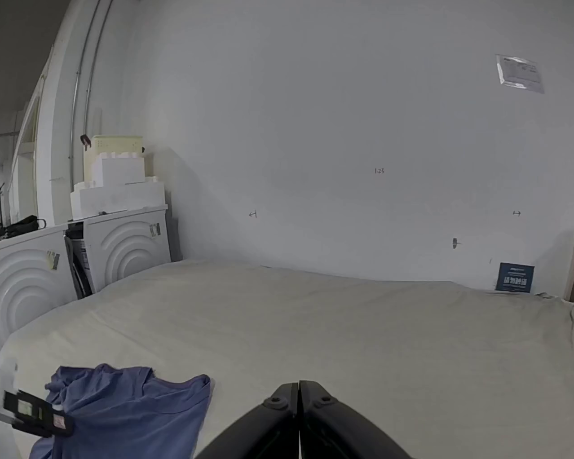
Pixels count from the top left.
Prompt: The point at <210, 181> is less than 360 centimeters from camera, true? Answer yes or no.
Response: Yes

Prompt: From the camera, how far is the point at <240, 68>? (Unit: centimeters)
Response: 127.5 centimeters

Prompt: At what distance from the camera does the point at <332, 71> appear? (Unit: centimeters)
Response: 105.3 centimeters

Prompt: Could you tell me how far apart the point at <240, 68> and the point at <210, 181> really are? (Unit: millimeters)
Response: 678 millimeters

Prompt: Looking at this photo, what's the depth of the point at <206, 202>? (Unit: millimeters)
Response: 1498 millimeters

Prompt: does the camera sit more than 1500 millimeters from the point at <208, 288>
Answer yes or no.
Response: No

